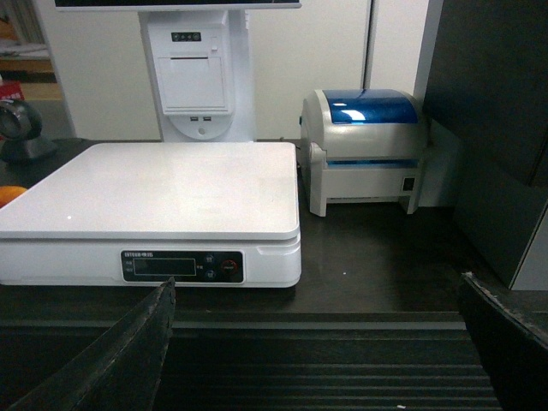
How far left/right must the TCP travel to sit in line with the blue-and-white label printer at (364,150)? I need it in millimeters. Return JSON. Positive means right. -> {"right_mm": 107}
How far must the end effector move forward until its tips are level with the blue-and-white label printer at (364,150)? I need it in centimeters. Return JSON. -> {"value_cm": 40.0}
